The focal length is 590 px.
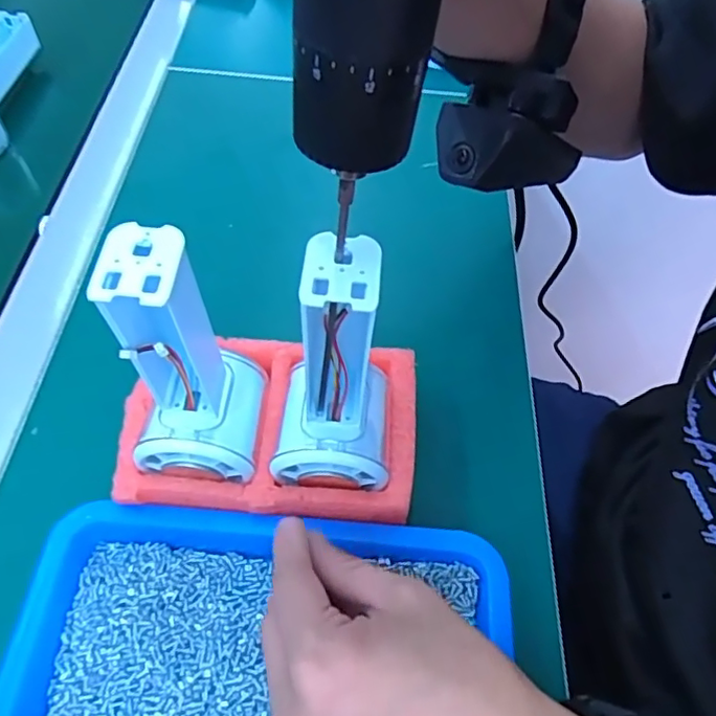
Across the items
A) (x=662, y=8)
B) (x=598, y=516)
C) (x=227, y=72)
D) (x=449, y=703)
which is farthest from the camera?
(x=227, y=72)

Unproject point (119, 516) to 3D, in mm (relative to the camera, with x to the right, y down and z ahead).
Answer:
(-116, 77, 286)

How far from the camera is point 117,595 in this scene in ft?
0.914

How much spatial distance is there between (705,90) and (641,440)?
236 mm

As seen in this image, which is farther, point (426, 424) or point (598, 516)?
point (598, 516)

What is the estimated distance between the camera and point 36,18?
1831mm

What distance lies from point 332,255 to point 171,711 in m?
0.212

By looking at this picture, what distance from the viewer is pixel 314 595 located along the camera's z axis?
0.661 ft

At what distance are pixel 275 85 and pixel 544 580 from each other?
0.464 metres

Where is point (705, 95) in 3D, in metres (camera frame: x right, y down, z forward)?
(0.156, -0.118, 0.264)

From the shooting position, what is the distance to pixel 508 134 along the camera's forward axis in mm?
202

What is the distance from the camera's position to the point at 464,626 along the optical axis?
0.653 feet

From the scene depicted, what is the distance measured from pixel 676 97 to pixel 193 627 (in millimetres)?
337

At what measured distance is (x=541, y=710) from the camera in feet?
0.609

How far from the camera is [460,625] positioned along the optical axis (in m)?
0.199

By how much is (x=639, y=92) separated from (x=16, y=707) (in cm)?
40.1

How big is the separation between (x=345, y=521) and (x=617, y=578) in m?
0.178

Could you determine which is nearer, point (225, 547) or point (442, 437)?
point (225, 547)

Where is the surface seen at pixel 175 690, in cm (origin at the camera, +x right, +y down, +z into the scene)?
(-8.2, 14.9, 26.3)

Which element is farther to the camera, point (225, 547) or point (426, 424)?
point (426, 424)

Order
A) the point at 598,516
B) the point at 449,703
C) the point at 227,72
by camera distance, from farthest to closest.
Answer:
the point at 227,72, the point at 598,516, the point at 449,703

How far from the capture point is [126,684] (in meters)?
0.263

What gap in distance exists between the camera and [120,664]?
266 mm
